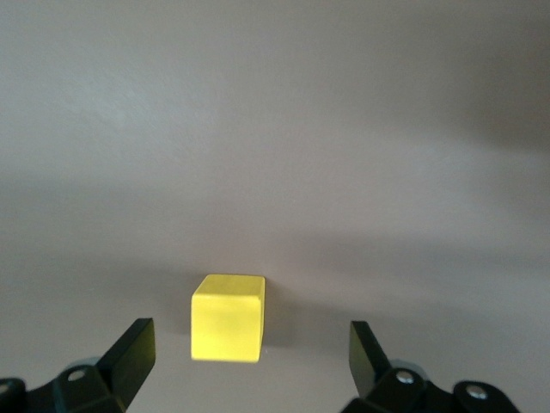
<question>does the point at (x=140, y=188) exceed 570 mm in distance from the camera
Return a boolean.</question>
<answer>false</answer>
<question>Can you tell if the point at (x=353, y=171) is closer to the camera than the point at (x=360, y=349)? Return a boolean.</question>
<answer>false</answer>
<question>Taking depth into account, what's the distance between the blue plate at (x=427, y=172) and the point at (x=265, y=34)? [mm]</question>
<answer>not found</answer>
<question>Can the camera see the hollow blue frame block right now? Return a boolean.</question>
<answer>false</answer>
